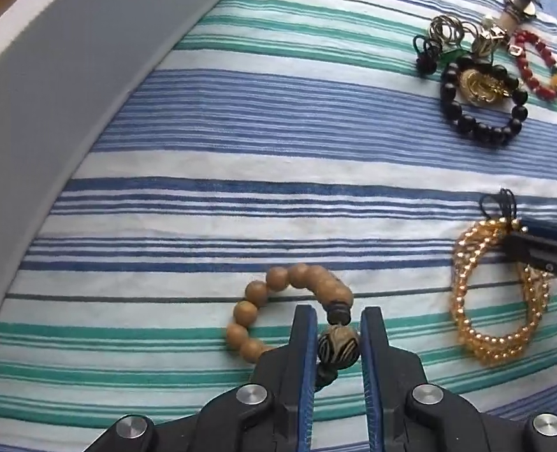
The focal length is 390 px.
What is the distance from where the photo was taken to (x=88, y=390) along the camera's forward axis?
0.514 feet

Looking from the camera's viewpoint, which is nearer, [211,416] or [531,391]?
[211,416]

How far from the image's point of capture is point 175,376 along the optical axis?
0.546ft

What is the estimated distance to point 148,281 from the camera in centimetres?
17.5

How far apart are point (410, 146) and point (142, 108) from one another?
15.3cm

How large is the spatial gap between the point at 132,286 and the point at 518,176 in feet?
0.806

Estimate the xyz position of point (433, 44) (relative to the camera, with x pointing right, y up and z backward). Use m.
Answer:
(0.103, 0.125, -0.233)

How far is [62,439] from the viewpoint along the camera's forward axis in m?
0.147

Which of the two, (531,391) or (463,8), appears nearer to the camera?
(531,391)

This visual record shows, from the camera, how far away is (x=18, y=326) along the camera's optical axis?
0.513ft

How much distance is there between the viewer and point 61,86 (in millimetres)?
131

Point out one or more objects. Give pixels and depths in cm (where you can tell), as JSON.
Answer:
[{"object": "striped cloth", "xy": [211, 154], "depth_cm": 19.5}, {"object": "white box", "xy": [20, 65], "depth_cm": 10.0}, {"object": "wood bracelet", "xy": [269, 307]}]

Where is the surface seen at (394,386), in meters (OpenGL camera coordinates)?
(0.026, -0.038, -0.084)

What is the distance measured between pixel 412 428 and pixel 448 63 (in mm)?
242

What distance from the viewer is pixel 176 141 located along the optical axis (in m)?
0.192

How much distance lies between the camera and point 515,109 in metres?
0.235

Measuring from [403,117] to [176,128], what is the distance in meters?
0.132

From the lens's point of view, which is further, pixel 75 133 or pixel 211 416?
pixel 75 133
